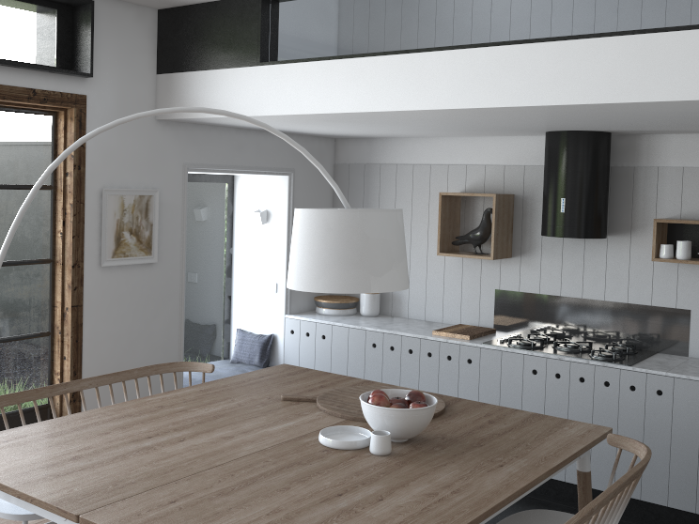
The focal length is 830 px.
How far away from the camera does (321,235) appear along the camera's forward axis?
2.86 m

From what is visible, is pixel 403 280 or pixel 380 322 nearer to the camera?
pixel 403 280

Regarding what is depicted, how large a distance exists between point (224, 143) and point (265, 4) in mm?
1301

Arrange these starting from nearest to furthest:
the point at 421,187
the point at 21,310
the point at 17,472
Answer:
the point at 17,472
the point at 21,310
the point at 421,187

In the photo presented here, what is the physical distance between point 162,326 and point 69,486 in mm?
2730

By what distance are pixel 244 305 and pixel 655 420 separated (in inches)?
128

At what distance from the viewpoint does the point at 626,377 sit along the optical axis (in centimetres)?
492

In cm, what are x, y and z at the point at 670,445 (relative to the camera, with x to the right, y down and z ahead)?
(184, 105, 480)

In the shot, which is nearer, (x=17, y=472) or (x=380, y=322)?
(x=17, y=472)

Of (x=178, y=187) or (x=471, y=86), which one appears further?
(x=178, y=187)

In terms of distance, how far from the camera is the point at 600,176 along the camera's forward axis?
5218mm

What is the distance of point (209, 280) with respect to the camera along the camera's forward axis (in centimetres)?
660

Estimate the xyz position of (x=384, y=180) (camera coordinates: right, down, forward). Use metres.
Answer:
(0.28, -0.64, 6.52)

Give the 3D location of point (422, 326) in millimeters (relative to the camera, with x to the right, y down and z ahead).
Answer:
(535, 470, 6119)

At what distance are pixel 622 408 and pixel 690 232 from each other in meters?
1.19

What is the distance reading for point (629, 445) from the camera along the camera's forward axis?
327 cm

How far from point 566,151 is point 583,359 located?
50.9 inches

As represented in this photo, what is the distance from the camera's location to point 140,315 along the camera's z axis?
17.4 ft

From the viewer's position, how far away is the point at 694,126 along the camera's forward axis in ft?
15.1

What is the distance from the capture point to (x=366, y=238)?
112 inches

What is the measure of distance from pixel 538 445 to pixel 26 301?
3034mm

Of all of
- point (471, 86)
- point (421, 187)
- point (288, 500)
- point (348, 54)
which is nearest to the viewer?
point (288, 500)

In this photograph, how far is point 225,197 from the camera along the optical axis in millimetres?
6659
